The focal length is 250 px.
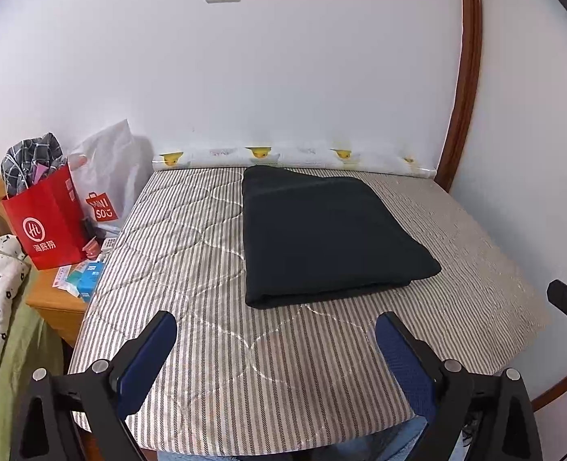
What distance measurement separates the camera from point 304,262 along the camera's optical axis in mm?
316

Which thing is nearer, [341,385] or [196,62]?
[341,385]

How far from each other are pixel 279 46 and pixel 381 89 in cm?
32.4

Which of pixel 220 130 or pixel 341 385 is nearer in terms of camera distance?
pixel 341 385

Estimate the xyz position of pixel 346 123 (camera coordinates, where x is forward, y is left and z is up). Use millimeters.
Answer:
(681, -190, 322)

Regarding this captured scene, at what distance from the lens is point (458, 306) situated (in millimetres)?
332

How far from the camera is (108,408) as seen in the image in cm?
4.2

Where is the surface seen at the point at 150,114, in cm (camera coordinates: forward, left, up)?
(57.4, 37.0, 33.2)

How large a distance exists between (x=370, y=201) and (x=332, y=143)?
347 millimetres

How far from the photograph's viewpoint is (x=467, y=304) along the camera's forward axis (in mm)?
335

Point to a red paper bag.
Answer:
[52,221]

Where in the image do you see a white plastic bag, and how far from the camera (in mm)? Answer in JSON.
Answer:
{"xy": [112, 177], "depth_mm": 535}

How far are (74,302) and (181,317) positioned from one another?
43.0cm

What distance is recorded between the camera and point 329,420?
0.203 metres

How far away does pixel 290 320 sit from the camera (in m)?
0.304

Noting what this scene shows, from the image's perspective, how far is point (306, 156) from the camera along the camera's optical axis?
0.678 metres

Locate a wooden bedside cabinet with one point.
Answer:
(58, 306)

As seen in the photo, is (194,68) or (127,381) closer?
(127,381)

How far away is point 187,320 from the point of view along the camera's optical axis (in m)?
0.289

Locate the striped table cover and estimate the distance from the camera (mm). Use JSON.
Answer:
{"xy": [207, 326], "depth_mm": 286}

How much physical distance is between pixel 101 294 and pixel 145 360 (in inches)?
12.80
